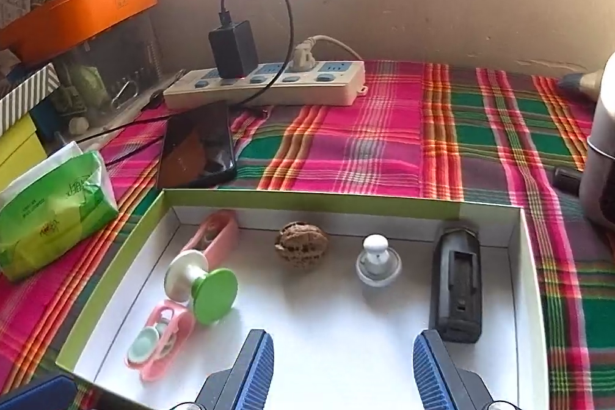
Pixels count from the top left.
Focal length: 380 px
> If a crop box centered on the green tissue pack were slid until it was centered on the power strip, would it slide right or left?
right
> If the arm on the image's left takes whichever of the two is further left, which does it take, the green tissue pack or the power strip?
the green tissue pack
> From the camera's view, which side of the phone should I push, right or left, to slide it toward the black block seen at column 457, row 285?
left
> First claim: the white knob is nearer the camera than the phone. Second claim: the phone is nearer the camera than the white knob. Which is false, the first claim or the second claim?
the second claim
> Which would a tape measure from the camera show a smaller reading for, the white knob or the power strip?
the white knob
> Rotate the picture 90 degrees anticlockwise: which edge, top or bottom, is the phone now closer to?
bottom
